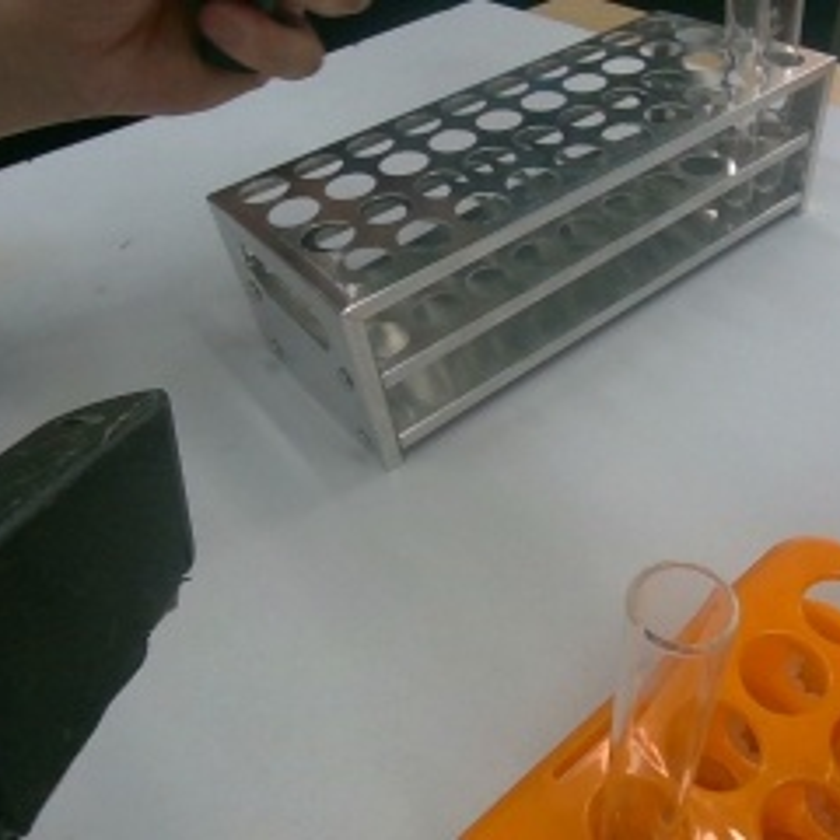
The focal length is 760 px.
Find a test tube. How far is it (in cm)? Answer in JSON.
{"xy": [680, 600], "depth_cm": 10.9}
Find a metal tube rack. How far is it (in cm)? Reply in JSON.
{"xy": [442, 246], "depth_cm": 24.3}
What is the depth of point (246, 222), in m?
0.27
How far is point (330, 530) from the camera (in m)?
0.26
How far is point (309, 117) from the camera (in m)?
0.49
